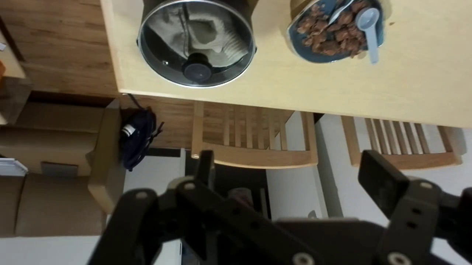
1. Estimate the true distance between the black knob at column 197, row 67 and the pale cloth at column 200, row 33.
7.3 cm.
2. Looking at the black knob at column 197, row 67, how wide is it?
4.9 cm.
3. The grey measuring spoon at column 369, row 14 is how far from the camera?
51.5 cm.
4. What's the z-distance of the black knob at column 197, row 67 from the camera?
45.7 cm.
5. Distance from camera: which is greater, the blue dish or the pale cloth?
The blue dish.
